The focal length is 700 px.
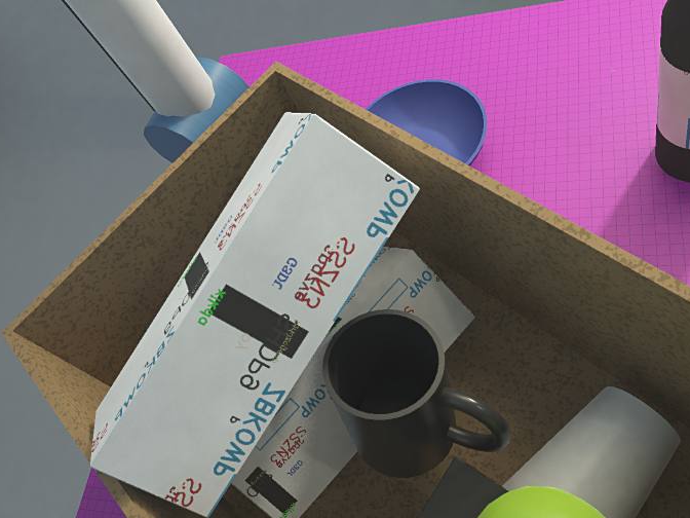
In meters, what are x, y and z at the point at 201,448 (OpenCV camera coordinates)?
(-0.075, 0.099, 0.363)

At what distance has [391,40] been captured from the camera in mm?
713

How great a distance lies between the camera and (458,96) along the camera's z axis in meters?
0.61

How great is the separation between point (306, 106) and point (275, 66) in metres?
0.04

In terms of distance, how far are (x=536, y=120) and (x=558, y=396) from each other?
0.809 ft

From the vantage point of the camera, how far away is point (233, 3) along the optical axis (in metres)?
2.21

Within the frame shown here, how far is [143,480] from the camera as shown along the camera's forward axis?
35.7cm

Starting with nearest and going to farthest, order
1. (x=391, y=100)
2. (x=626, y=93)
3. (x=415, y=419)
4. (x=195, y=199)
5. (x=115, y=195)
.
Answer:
(x=415, y=419) → (x=195, y=199) → (x=626, y=93) → (x=391, y=100) → (x=115, y=195)

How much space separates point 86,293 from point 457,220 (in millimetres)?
254

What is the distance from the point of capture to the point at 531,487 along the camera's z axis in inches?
13.39

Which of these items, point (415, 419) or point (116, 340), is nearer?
point (415, 419)

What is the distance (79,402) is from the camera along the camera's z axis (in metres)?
0.43

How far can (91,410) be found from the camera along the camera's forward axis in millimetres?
439

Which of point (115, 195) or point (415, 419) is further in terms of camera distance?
point (115, 195)

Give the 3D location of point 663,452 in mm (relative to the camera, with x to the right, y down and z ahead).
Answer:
(180, 109, 396)

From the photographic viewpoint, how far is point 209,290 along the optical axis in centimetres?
34.6

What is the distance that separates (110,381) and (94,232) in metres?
1.47
